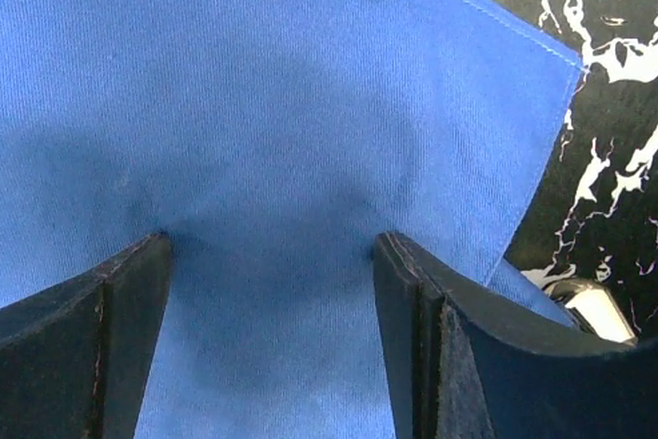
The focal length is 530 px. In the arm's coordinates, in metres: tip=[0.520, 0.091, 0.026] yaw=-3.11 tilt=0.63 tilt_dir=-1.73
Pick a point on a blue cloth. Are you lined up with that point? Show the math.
Blue cloth: pixel (124, 50)
Going straight down, the gripper lands at: (268, 236)
Error right in the picture: about -0.036 m
Error up in the picture: about 0.052 m
Picture right, in the arm's axes = (cos(yaw), sin(yaw)) = (cos(-3.11), sin(-3.11)) = (-1.000, -0.032)
Picture up, in the arm's axes = (-sin(yaw), cos(yaw)) = (0.032, -1.000)
Move = error right * picture right + error up * picture up = -0.036 * (-1.000, -0.032) + 0.052 * (0.032, -1.000) = (0.038, -0.051) m
Goal = tip + move = (0.520, 0.091) + (0.038, -0.051) = (0.558, 0.040) m
Length of the move = sqrt(0.038^2 + (-0.051)^2) = 0.064 m
Lined up (within 0.02 m)? 0.064 >= 0.02, so no
